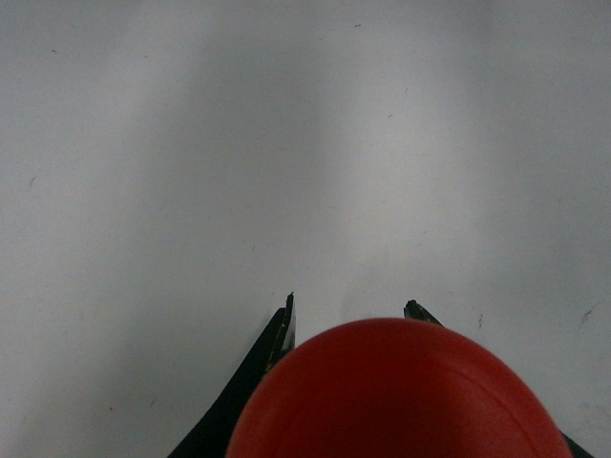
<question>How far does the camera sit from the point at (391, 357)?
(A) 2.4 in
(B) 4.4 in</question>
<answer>A</answer>
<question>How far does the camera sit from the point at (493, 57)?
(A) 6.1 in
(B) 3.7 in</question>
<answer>A</answer>
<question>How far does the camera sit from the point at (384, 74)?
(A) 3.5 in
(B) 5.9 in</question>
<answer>B</answer>
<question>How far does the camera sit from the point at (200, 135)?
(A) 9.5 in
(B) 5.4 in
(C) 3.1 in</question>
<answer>B</answer>
